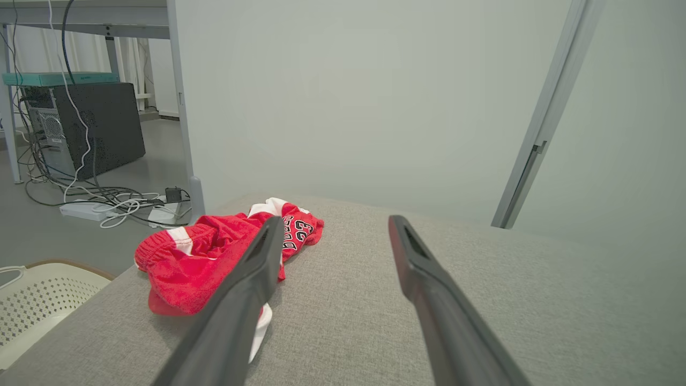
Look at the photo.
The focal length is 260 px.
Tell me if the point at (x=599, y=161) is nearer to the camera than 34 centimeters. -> nope
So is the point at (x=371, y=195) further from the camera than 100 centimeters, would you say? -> nope
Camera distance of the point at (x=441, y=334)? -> ~6.0 centimeters
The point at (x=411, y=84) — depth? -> ~68.1 centimeters
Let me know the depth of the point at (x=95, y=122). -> ~134.7 centimeters
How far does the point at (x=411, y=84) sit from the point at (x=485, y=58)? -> ~18.2 centimeters
